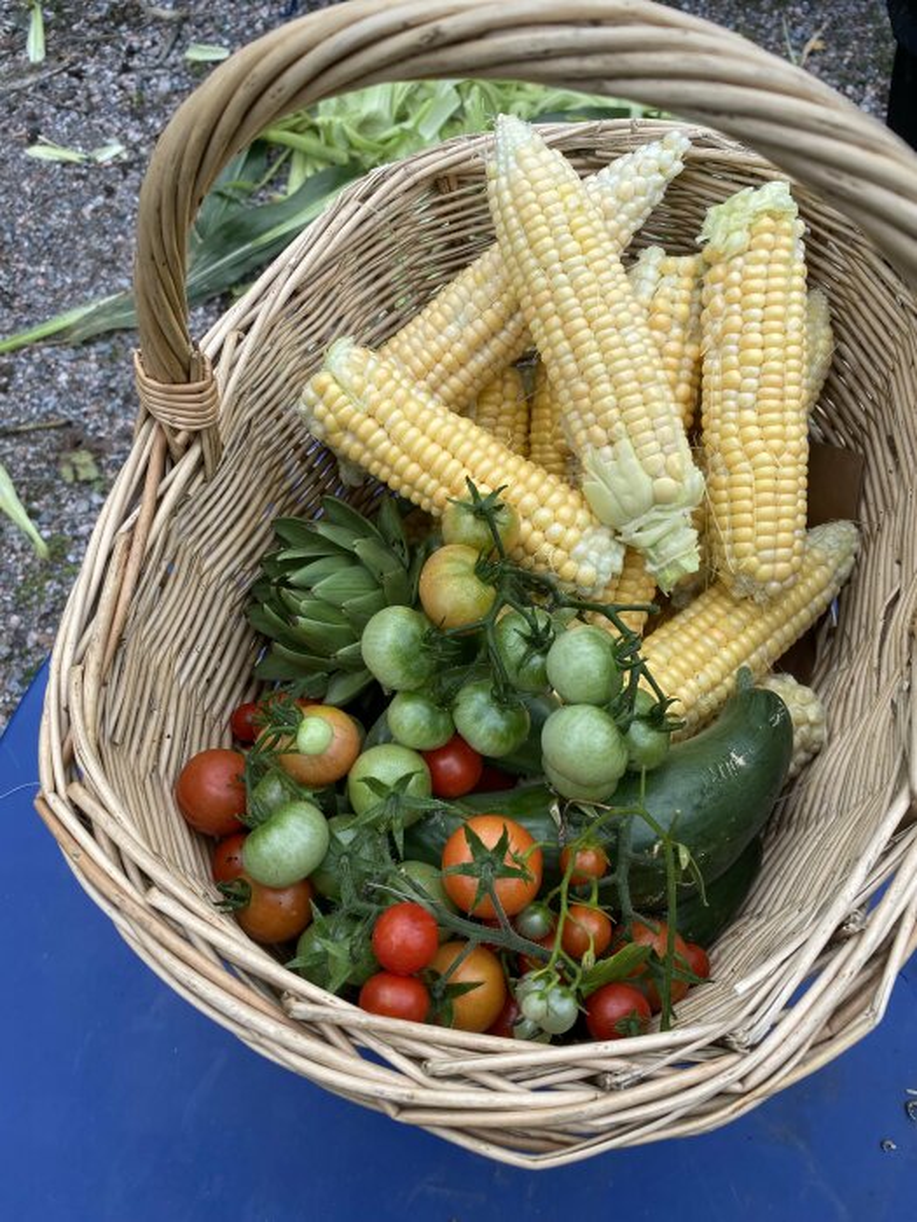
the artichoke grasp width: 9 centimetres
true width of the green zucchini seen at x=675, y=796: 5 centimetres
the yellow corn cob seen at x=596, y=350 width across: 5 centimetres
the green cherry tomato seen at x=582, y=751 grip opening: 4 centimetres
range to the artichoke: 74 centimetres
